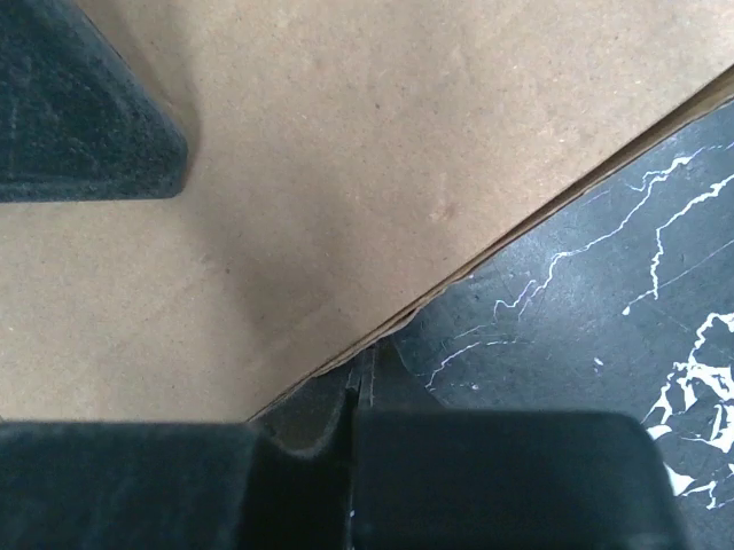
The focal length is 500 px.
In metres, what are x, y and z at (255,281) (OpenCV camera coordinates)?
(-0.021, 0.001, 0.097)

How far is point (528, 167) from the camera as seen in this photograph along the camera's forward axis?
8.8cm

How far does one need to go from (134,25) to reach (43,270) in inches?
1.99

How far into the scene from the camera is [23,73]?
0.226 feet

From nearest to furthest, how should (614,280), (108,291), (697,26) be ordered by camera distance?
1. (697,26)
2. (108,291)
3. (614,280)

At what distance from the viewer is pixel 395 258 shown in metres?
0.094

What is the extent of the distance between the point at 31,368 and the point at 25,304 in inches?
0.55

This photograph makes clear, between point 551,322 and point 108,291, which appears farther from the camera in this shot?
point 551,322

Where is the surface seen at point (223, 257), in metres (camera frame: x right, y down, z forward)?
(-0.027, -0.003, 0.097)

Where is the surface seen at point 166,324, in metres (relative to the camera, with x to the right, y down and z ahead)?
(-0.040, 0.010, 0.101)

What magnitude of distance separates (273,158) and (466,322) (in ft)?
0.274

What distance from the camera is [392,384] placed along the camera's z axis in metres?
0.096

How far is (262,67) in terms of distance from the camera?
3.49 inches

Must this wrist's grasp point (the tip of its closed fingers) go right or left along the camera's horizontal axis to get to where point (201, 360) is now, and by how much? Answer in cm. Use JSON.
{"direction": "left", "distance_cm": 3.4}

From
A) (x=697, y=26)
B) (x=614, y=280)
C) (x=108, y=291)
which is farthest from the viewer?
(x=614, y=280)

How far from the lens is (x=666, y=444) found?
15.4 cm

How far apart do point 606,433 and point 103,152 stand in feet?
0.262

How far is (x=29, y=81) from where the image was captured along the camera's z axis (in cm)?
7.0

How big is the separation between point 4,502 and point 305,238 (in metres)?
0.068

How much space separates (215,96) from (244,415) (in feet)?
0.208

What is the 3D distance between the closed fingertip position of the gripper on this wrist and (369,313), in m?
0.054

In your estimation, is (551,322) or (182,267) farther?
(551,322)

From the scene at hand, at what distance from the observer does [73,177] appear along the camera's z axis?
7.9cm

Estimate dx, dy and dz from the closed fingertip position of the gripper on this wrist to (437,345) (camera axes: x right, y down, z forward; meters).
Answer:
(0.022, 0.003, 0.004)

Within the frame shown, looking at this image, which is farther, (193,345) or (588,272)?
(588,272)

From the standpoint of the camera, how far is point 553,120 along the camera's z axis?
86 mm
